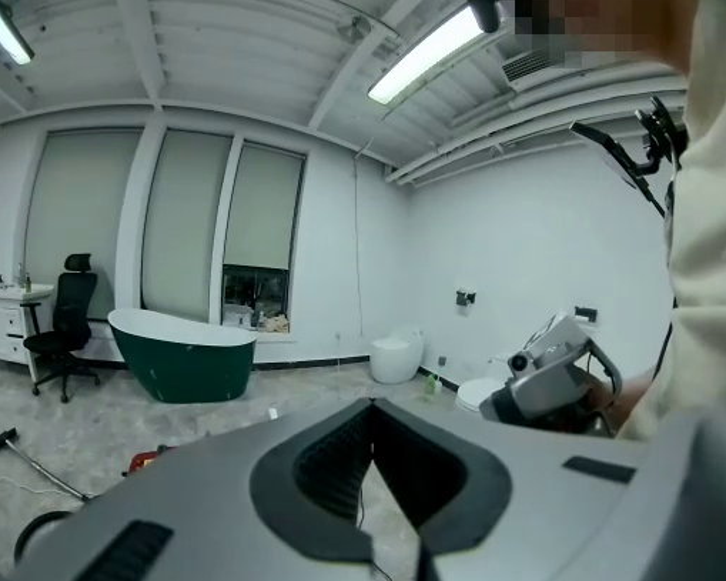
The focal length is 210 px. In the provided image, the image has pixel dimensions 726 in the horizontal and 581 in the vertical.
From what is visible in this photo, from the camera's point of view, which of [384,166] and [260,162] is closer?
[260,162]

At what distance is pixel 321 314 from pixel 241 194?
5.340 ft

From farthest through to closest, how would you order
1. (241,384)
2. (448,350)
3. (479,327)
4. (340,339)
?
(340,339) > (448,350) > (479,327) > (241,384)

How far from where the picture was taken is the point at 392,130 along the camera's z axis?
2165mm

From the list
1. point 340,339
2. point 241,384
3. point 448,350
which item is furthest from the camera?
point 340,339

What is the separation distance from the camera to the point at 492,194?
6.167ft

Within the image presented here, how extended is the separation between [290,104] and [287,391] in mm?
2890

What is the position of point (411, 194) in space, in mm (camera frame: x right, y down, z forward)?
(690, -1375, 2919)

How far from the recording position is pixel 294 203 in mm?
2390

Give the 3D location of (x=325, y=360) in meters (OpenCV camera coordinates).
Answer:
(-0.456, 0.857, 2.550)

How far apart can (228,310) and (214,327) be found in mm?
392

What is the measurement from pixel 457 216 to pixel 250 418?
276.8 cm

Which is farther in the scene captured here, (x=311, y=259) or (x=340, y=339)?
(x=340, y=339)

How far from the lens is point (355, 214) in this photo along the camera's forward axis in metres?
2.608

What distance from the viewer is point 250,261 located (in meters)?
2.221

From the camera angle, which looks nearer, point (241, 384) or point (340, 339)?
point (241, 384)

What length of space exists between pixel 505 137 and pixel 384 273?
203.0cm

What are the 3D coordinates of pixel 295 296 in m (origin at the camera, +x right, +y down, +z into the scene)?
(-0.745, 0.062, 2.343)

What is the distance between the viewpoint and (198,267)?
194.0 cm

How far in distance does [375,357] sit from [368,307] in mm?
731

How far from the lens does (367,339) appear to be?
9.247 feet

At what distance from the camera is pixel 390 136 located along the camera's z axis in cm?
227.7

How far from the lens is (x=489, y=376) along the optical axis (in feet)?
4.945
